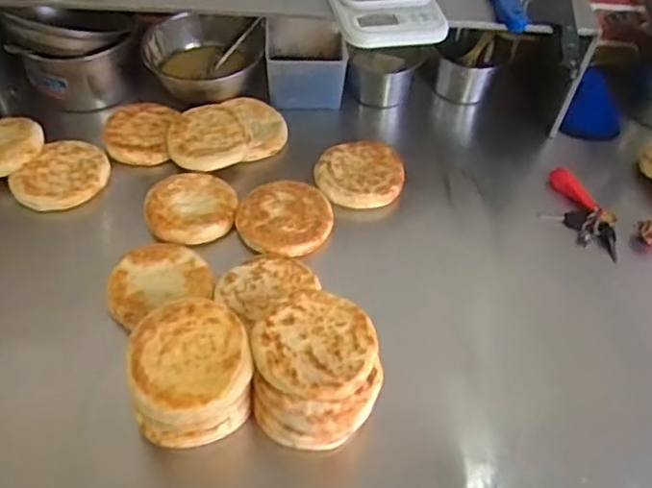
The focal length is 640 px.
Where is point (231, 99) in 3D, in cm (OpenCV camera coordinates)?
(-15.5, -23.7, 105.5)

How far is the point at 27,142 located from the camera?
939 millimetres

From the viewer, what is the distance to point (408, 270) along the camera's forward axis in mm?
961

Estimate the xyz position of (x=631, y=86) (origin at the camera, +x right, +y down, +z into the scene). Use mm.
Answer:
(507, -261, 1068)

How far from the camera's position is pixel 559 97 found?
1.006 meters

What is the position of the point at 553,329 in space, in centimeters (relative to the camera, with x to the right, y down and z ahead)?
(36.0, 13.5, 101.9)

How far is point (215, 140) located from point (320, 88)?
0.216 meters

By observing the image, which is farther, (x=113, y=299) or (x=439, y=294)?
(x=439, y=294)

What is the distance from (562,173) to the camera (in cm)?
98.5

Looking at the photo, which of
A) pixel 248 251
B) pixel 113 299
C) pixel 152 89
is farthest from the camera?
pixel 152 89

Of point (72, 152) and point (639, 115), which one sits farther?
point (639, 115)

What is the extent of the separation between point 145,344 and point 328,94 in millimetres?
590

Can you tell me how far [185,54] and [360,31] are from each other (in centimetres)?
38.2

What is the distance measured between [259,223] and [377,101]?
14.22 inches

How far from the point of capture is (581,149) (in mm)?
1144

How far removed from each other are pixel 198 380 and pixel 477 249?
54.4 centimetres

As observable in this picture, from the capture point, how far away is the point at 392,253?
958 mm

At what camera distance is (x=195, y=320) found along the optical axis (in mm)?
676

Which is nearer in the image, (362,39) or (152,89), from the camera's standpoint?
(362,39)

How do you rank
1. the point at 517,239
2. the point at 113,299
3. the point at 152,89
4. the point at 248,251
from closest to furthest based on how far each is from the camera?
the point at 113,299 < the point at 248,251 < the point at 517,239 < the point at 152,89

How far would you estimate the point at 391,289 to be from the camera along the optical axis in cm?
97.5

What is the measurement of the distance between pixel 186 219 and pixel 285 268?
0.534 ft

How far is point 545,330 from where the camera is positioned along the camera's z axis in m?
1.024
